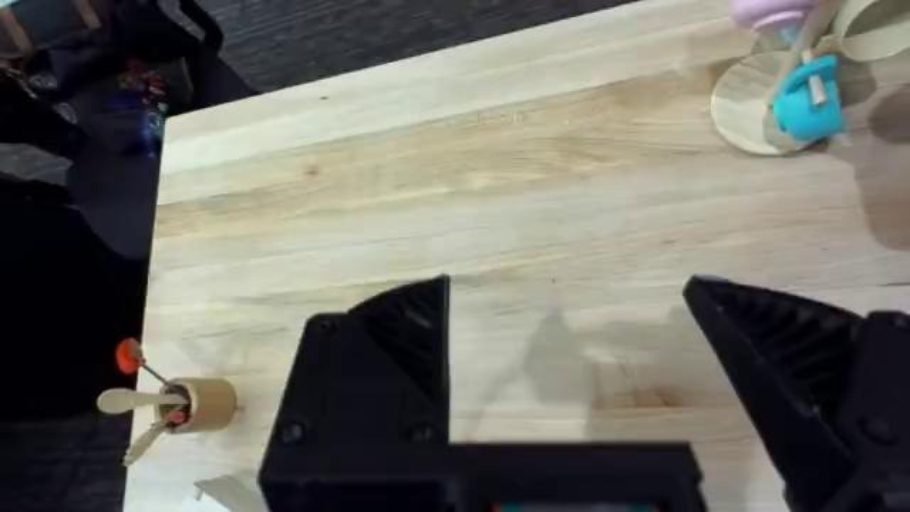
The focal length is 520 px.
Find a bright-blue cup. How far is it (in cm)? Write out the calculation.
Location: (806, 121)
Endpoints: (802, 66), (810, 139)
Size in pixels = √((810 - 802)² + (139 - 66)²) = 73 px
Actual size ≈ 5.8 cm
Depth = focal length · actual size / size in pixels = 520 · 5.8 / 73 = 41.3 cm
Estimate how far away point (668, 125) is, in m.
0.50
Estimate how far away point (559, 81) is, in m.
0.55
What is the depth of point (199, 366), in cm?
62.0
